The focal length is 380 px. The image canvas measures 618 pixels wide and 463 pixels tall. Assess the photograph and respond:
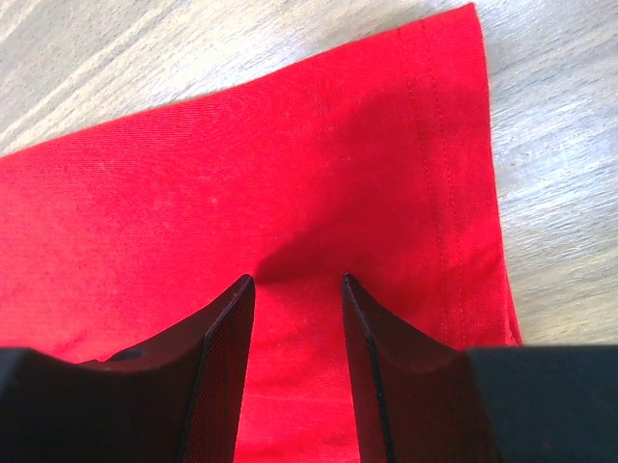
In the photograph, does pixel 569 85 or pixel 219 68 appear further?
pixel 219 68

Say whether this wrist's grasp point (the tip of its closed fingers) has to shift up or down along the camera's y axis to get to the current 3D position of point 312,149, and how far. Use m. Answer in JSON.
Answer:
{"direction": "up", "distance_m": 0.048}

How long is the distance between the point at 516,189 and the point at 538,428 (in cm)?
10.9

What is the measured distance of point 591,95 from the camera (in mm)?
107

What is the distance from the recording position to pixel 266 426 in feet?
0.63

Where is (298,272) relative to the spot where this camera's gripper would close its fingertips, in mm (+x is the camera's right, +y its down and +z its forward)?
(1, -4, 3)

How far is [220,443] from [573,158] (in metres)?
0.13

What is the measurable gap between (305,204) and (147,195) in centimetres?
6.7

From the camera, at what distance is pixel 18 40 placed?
0.460ft

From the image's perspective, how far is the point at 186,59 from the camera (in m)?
0.13

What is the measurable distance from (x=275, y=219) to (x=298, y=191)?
1.5cm

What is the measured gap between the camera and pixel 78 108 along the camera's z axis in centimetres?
14.6

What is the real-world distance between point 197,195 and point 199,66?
0.05m

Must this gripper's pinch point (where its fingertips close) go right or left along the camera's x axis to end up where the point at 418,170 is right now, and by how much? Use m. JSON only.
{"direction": "right", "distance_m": 0.042}

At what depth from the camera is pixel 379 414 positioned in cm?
6.8

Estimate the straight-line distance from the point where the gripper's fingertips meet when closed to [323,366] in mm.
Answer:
43

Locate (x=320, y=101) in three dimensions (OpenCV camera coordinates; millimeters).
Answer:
(3, -43, 123)

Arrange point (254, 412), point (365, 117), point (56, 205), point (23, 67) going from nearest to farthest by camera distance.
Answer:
point (365, 117)
point (23, 67)
point (56, 205)
point (254, 412)

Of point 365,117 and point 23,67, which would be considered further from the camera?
point 23,67

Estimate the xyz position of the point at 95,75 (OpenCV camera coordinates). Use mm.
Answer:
(-80, -59, 139)

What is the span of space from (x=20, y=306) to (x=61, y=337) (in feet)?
0.09

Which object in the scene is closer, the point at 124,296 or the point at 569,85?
the point at 569,85

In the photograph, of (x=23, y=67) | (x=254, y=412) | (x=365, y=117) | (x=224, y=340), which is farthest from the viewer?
(x=254, y=412)

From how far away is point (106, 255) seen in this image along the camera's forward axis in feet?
0.56

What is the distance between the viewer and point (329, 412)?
7.04 inches

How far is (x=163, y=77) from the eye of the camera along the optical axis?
13.3cm

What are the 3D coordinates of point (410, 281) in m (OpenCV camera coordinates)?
(0.037, 0.018, 0.141)
